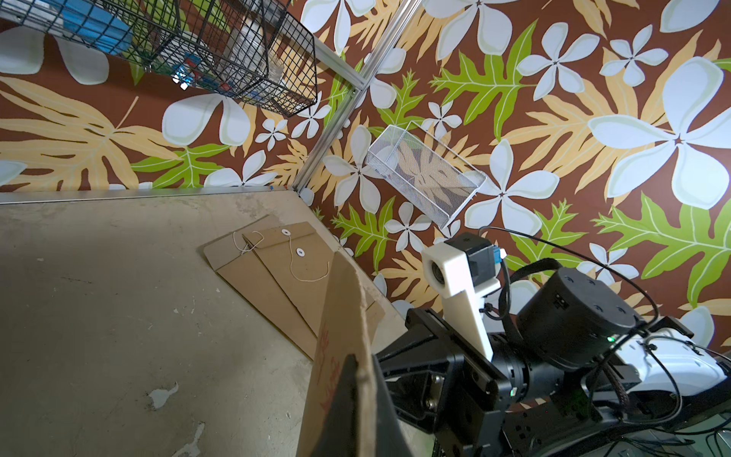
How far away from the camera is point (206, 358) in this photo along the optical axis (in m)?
0.368

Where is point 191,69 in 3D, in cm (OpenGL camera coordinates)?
(-20.4, 17.3, -30.4)

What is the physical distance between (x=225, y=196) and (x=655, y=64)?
0.957 m

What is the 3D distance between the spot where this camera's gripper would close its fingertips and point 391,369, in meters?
0.109

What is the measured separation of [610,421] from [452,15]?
2.628 ft

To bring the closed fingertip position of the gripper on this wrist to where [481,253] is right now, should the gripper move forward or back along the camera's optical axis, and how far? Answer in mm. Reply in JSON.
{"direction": "forward", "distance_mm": 92}

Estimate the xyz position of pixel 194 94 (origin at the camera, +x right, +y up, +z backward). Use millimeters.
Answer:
(-309, 224, -468)

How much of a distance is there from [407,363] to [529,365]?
0.114 metres

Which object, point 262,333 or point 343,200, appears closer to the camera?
point 262,333

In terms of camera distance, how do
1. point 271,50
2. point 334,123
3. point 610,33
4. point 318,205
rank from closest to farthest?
point 271,50
point 610,33
point 334,123
point 318,205

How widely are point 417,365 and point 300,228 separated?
0.584 meters

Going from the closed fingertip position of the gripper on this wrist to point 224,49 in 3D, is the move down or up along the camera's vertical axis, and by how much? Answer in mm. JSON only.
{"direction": "up", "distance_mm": 328}

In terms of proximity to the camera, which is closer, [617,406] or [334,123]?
[617,406]

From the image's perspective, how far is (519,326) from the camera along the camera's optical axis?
0.757 ft

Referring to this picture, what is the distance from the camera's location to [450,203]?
71.2cm

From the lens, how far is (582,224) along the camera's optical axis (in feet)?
1.939

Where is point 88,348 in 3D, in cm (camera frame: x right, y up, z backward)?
(-32.3, -13.6, -30.1)

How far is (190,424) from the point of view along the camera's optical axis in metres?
0.311

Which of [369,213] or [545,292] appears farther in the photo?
[369,213]

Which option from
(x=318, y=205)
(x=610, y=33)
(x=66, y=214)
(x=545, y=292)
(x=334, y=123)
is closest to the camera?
(x=545, y=292)

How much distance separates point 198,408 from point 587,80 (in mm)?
897

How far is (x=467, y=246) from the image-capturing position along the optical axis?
0.191 m

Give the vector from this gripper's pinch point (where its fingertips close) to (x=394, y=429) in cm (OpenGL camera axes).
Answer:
(0.7, 0.3, 3.3)

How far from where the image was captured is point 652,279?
55.0 cm

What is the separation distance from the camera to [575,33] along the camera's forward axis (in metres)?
0.556

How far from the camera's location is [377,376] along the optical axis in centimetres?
7.8

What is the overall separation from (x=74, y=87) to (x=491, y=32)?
0.809 metres
